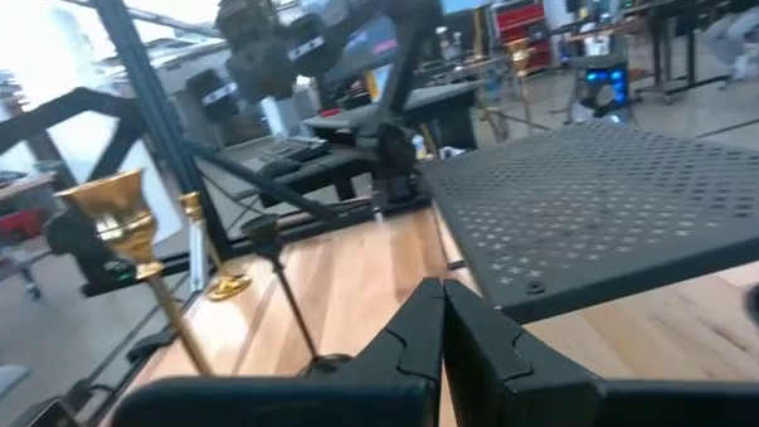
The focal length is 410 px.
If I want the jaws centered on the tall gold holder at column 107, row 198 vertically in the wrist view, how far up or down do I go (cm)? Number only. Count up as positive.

+0.9

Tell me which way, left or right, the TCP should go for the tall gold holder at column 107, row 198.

left

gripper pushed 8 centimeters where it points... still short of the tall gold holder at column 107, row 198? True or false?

False

